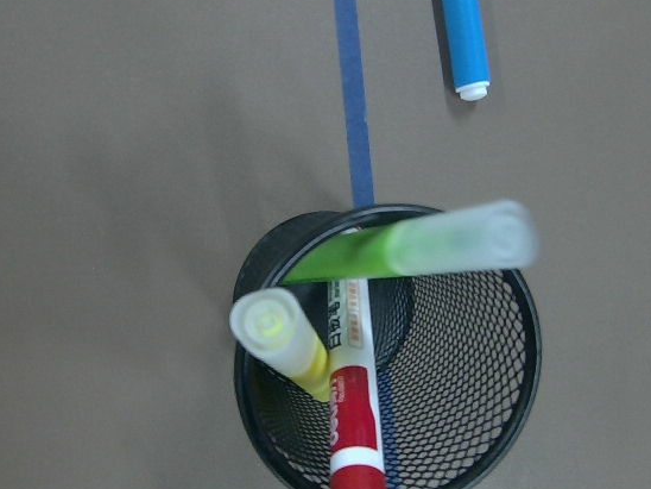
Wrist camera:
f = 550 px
shallower of the neon green pen at pixel column 416, row 246 and point column 95, row 171 ... the neon green pen at pixel column 416, row 246
3D dist the neon yellow pen at pixel column 279, row 338 to the neon green pen at pixel column 416, row 246 ... 1.6 inches
depth at the neon yellow pen at pixel column 279, row 338 ... 5.4 inches
point column 415, row 288 observed depth ... 9.6 inches
3D distance between point column 183, row 337 and point column 415, row 288 ... 4.0 inches
estimated depth of point column 567, row 38 ... 10.4 inches
Distance (point column 232, row 211, point column 389, row 174) ... 2.8 inches
range to point column 389, row 174 ... 9.8 inches
